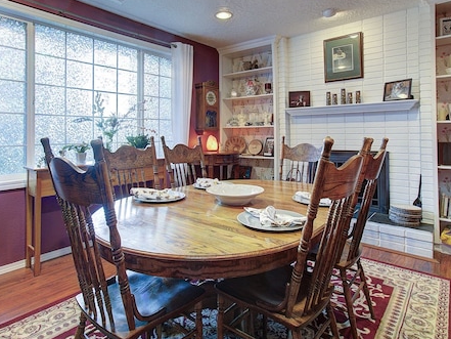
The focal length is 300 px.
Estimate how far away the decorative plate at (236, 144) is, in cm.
455.7
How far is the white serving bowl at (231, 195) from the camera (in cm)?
166.4
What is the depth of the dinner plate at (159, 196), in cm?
176.0
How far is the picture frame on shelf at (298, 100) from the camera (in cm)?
394.1
